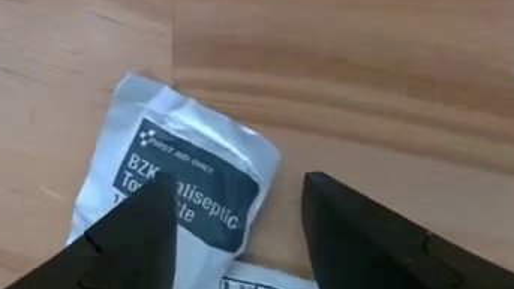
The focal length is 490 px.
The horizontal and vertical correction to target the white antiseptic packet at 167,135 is two centimetres left and one centimetre up.
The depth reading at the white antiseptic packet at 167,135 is twelve centimetres.
